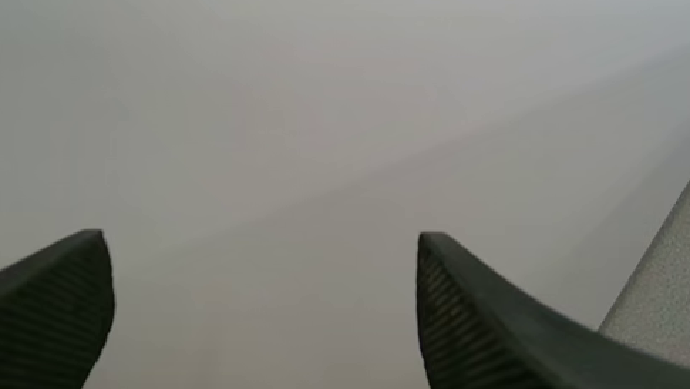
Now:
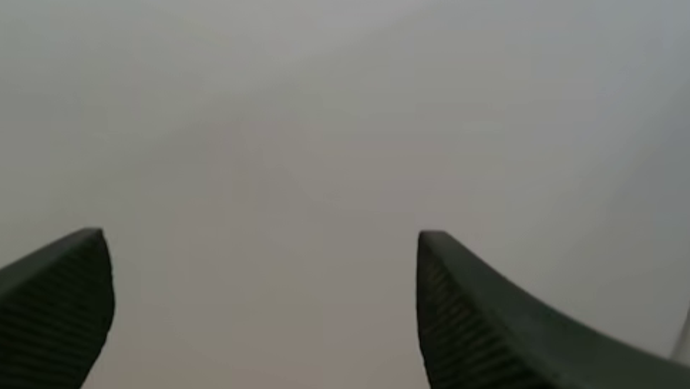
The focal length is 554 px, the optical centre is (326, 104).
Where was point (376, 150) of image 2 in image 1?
[241, 312]
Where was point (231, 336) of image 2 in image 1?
out of view
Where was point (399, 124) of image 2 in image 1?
[265, 291]
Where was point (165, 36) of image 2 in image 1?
[7, 208]
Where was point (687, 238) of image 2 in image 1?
hidden
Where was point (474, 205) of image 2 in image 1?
[336, 355]
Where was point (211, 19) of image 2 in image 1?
[61, 193]
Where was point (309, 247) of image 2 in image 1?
out of view
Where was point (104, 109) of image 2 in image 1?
out of view
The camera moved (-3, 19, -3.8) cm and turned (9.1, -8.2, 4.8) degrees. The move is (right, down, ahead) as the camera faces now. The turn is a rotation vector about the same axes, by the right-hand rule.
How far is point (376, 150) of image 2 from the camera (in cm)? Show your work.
Match in image 1: (241, 312)
Lens distortion: small
Without the rotation = (241, 312) rotated by (-9.1, 8.2, -4.8) degrees = (340, 421)
Shift in y = 421 - 150 = 271 px
Pixels from centre = 421 - 104 = 317 px
Depth = (focal length · move down - pixels from centre · move ahead) / shift = (554 · 19 - 317 · (-3.8)) / 271 = (10526 - (-1204.6)) / 271 = 11730.6 / 271 = 43.3 cm
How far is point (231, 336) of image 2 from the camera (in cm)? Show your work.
Match in image 1: out of view, so can't triangulate
Estimated depth ≈ 46.6 cm
